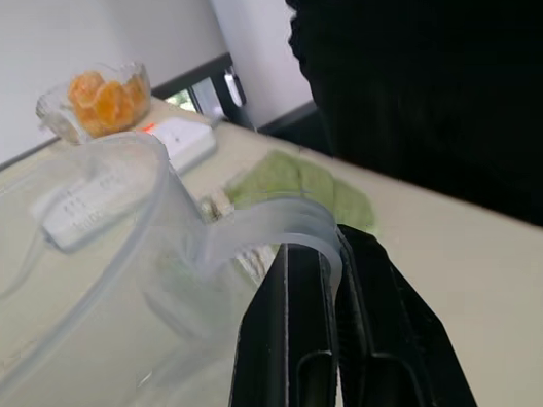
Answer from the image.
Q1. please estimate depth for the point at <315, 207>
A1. About 8.7cm

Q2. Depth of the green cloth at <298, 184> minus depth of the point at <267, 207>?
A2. About 22.2cm

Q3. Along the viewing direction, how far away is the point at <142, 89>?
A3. About 59.6cm

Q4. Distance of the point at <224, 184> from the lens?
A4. About 34.3cm

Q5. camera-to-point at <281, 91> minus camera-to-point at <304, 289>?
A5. About 78.1cm

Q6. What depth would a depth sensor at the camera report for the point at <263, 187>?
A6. About 31.5cm

